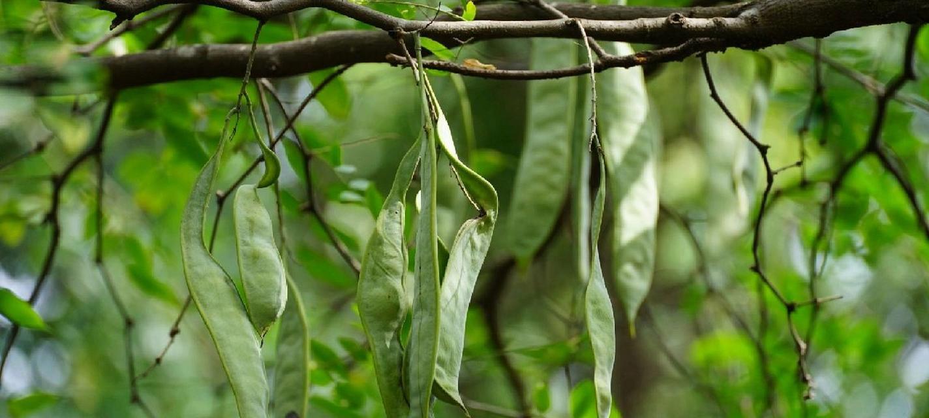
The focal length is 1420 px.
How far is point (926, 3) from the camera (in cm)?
73.5
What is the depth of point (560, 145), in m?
0.996
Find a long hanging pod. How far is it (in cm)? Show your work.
Pixel: (460, 258)
Opposite edges: (426, 80), (457, 404)
Size in the image = √((457 - 426)² + (404 - 80)²) = 325 px
Real size ≈ 15.6 cm
Depth = focal length · real size / size in the image = 1420 · 15.6 / 325 = 68.2 cm
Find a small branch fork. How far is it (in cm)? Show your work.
Pixel: (756, 245)
Opposite edges: (703, 55), (806, 396)
Size in the image = √((806 - 703)² + (396 - 55)²) = 356 px
Real size ≈ 24.2 cm
Depth = focal length · real size / size in the image = 1420 · 24.2 / 356 = 96.5 cm
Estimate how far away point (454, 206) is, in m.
1.161
